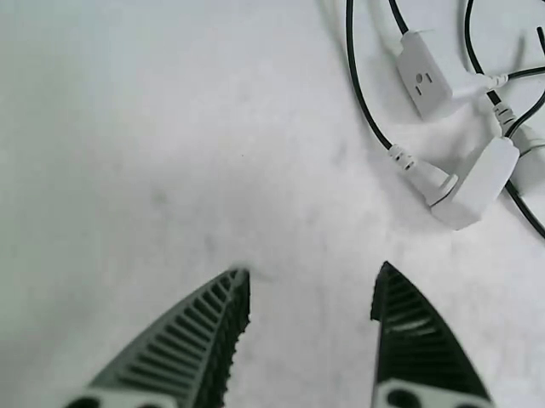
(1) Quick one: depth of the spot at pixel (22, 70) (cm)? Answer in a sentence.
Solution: The depth is 17.4 cm.
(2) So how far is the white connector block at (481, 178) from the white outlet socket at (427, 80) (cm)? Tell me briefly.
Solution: Straight line: 6.0 cm.
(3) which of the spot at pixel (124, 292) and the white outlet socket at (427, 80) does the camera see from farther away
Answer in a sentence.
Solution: The farther one is the white outlet socket at (427, 80).
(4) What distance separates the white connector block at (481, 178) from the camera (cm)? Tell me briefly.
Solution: Close to 17.8 cm.
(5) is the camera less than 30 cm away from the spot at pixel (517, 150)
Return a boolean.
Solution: true
